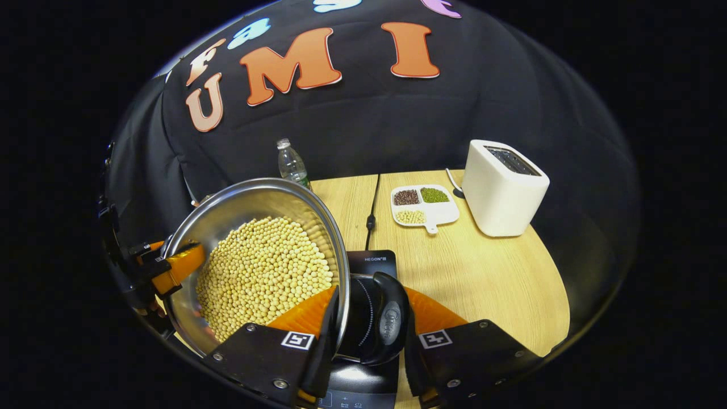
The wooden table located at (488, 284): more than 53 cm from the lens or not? nope
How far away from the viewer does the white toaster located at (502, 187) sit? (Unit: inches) Close to 10.2 in.
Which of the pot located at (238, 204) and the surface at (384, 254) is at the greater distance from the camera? The farther one is the surface at (384, 254).
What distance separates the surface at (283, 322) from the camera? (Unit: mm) About 79 mm.
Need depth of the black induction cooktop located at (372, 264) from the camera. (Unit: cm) It's 27.8 cm away.
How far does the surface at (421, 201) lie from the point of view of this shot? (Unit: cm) Around 45.4 cm.
